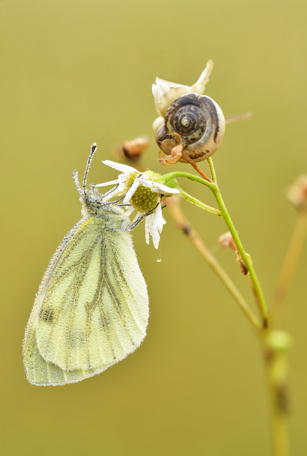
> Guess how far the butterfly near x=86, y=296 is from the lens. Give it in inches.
2.9 in
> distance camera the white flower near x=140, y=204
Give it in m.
0.063 m
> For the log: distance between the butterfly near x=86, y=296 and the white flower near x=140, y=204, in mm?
20 mm
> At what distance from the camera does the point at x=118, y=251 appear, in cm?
7.3 cm
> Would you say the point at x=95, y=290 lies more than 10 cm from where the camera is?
no
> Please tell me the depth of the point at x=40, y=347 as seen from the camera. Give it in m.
0.070 m
